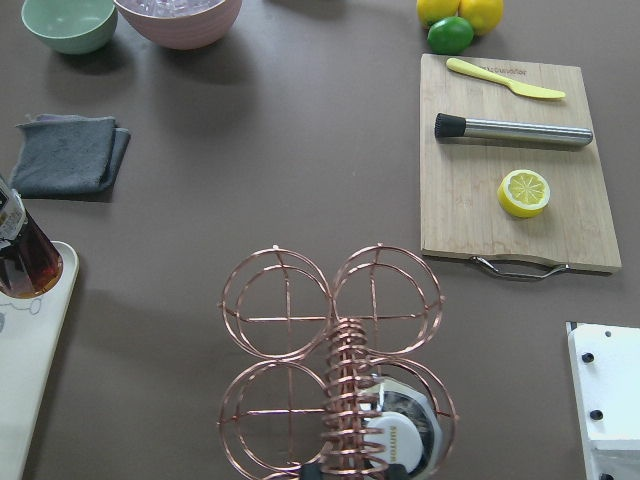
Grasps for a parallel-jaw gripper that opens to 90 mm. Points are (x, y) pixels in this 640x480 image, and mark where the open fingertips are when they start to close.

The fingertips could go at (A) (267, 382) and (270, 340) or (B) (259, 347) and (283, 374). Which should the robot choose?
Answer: A

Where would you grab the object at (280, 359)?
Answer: [[269, 377], [273, 345]]

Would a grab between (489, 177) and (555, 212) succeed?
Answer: Yes

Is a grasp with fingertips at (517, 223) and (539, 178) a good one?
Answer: Yes

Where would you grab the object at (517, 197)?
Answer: [[493, 179], [549, 214]]

